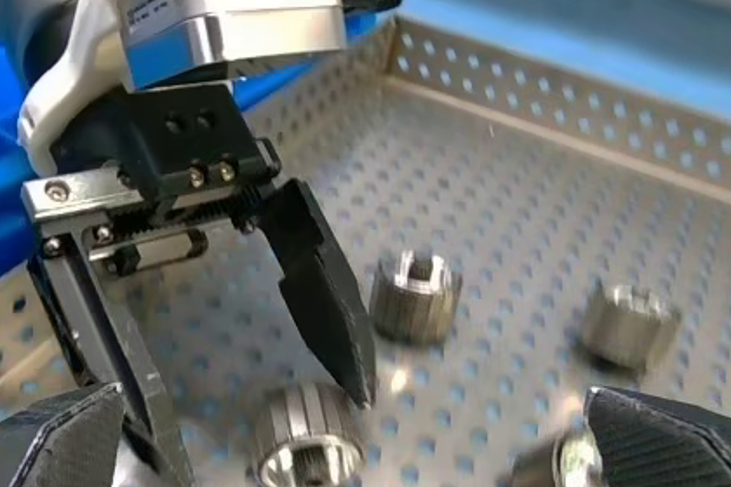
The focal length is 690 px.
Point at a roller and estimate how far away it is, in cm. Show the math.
Location: (308, 437)
Opposite edges: (250, 453), (357, 429)
Size in pixels = sqrt((357 - 250)^2 + (453 - 429)^2) = 110 px
True size: about 3.7 cm
Distance = focal length * true size / size in pixels = 690 * 3.7 / 110 = 23.2 cm
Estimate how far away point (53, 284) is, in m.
0.195
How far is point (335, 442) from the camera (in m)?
0.226
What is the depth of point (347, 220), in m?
0.327
